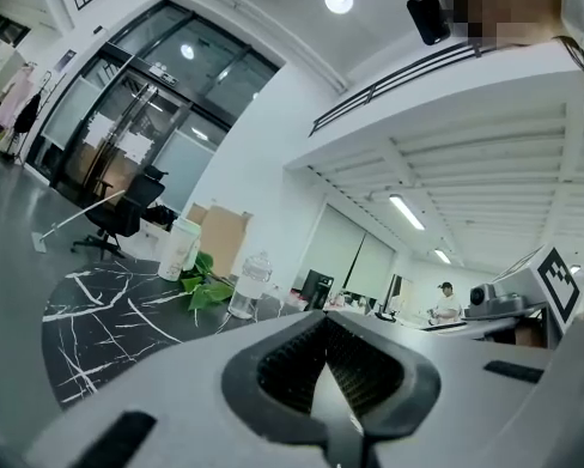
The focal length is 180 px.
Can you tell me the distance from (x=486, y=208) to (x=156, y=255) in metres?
5.08

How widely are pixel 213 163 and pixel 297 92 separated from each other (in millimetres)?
2297

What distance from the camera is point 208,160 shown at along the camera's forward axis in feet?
10.12

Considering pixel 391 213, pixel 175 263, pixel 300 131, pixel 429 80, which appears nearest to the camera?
pixel 175 263

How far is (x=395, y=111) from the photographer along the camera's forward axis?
127.0cm

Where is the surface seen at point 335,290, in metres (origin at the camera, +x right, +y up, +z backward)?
(1.100, -1.475, -4.494)

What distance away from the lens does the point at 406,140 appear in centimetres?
174.1

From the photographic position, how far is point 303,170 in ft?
11.63

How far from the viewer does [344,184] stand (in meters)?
3.62

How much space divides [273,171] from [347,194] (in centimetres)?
180.9

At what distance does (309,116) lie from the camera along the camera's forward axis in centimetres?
340.3

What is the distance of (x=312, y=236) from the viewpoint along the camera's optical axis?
3.81 meters

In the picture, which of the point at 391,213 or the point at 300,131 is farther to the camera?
the point at 391,213

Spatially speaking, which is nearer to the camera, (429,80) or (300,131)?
(429,80)

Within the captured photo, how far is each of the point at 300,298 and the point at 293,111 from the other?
12.528 ft

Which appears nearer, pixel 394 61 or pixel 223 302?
pixel 223 302

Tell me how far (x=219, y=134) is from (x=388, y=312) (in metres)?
6.29

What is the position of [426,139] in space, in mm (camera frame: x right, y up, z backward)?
(1516, 1097, -1559)

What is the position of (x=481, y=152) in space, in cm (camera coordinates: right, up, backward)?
(204.2, 89.1, -120.6)

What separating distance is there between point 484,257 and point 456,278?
119.6 centimetres

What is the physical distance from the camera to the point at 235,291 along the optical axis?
1.698 ft

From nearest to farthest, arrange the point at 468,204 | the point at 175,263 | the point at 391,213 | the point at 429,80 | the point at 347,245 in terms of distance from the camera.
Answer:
the point at 175,263, the point at 429,80, the point at 468,204, the point at 391,213, the point at 347,245

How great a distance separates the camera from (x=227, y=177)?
298.2 cm
